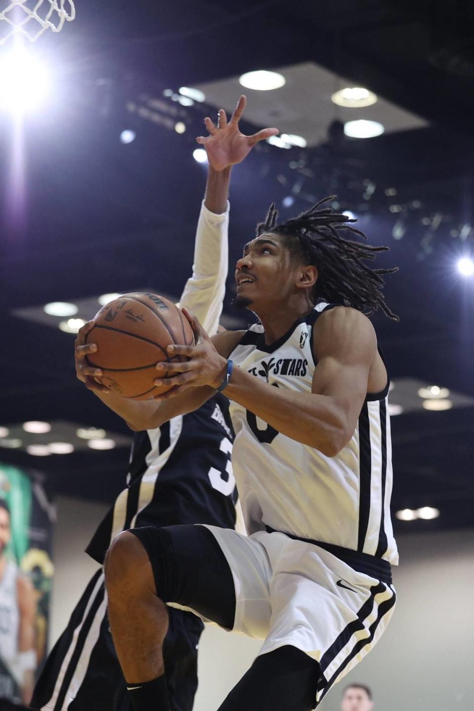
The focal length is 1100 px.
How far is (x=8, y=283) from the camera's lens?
9.02m

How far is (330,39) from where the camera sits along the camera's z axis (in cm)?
633

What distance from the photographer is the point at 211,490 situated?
4152 millimetres

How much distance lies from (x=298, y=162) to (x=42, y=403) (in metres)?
6.01

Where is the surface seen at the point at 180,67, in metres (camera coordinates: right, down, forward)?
(-0.33, -1.71, 6.53)

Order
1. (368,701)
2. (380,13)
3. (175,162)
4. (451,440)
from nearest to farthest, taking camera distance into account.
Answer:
(380,13) → (175,162) → (368,701) → (451,440)

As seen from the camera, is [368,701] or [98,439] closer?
[368,701]

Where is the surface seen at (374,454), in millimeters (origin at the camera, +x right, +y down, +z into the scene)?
(409, 296, 3277)

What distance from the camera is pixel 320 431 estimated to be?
2.95 meters

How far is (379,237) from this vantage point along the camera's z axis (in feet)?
25.6

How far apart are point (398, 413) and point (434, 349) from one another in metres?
2.44

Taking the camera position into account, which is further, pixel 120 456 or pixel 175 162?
pixel 120 456

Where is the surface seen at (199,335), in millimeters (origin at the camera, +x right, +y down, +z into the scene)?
(-101, -56, 2982)

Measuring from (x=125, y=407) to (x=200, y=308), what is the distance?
102 centimetres

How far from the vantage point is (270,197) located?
24.8 ft

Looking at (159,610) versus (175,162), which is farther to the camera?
(175,162)

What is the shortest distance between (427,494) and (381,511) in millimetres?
12735

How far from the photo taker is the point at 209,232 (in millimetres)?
4375

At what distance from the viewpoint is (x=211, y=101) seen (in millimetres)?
6996

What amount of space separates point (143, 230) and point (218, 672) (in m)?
9.89

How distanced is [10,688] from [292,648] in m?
11.4

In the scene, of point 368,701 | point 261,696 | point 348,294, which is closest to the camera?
point 261,696

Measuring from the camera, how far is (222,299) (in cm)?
445
